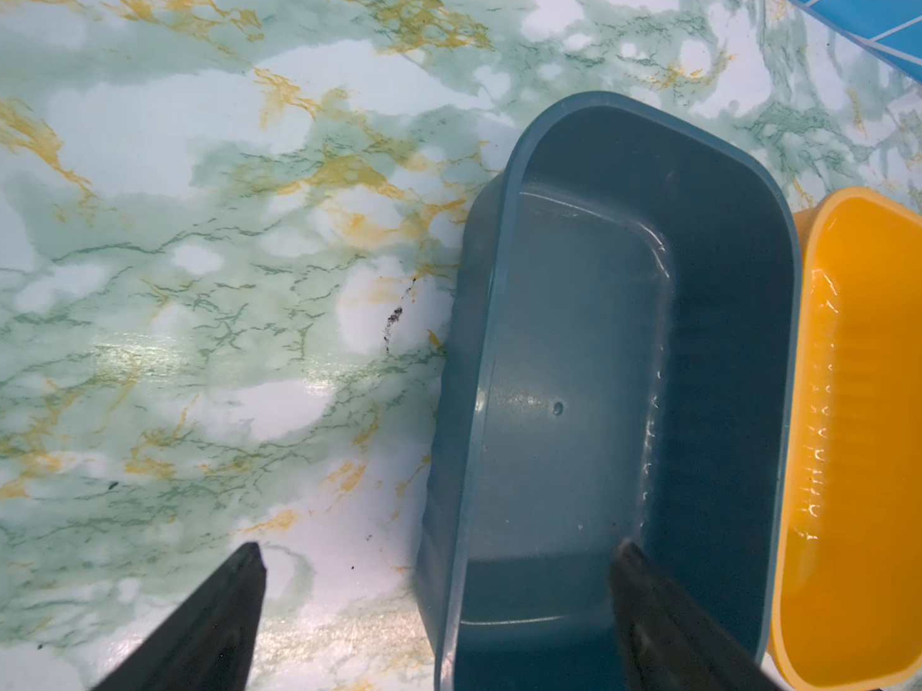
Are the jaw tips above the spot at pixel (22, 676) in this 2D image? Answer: Yes.
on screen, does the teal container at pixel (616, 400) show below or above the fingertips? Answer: Above.
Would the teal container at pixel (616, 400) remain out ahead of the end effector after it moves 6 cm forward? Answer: Yes.
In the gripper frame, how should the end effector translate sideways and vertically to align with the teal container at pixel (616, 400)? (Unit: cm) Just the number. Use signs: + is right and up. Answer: 10.6, -5.7
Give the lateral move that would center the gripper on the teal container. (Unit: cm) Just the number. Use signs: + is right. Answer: 10.6
